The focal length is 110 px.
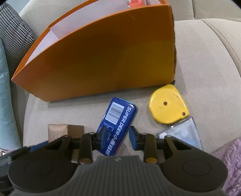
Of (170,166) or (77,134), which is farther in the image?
(77,134)

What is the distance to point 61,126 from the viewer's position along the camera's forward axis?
162 mm

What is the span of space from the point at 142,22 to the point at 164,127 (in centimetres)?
13.6

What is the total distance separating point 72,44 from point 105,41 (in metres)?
0.033

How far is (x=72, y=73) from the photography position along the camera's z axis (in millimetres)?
143

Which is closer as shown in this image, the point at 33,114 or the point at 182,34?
the point at 182,34

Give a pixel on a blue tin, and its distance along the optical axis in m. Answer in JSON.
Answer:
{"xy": [118, 125], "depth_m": 0.164}

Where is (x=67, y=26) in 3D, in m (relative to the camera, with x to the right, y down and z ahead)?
(-0.151, -0.218, 0.249)

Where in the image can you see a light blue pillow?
(6, 96)

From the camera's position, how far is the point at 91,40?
0.094 m

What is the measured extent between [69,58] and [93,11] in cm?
20.3

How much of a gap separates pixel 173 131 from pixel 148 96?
73 millimetres

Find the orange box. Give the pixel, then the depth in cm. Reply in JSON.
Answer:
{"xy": [105, 57], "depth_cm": 11.6}

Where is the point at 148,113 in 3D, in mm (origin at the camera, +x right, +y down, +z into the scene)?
(44, 17, 169)

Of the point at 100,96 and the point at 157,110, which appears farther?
the point at 100,96

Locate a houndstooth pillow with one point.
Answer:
(14, 33)

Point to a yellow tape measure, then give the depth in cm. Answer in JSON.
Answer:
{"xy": [168, 104], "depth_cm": 14.4}

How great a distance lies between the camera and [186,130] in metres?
0.112

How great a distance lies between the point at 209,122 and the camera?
0.133m

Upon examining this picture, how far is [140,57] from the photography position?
114 mm

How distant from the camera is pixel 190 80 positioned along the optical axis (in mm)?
162

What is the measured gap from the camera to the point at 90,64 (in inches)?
4.99

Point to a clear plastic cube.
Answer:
(182, 134)
